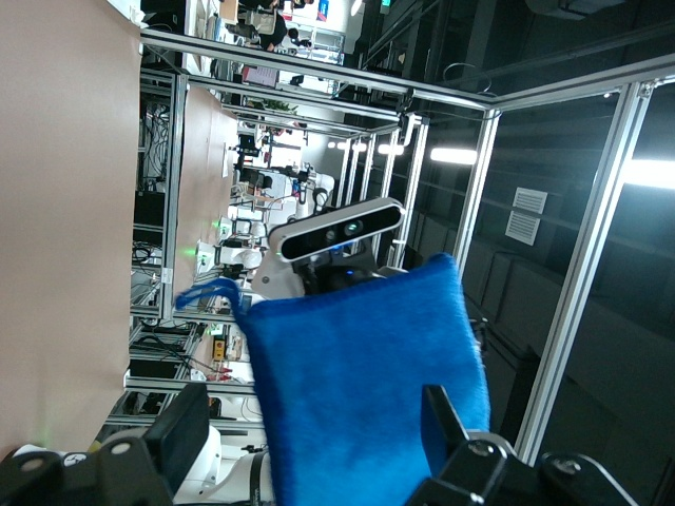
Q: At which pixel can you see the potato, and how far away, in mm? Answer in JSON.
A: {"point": null, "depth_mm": null}
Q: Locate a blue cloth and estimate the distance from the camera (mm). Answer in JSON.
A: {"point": [364, 391], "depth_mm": 197}
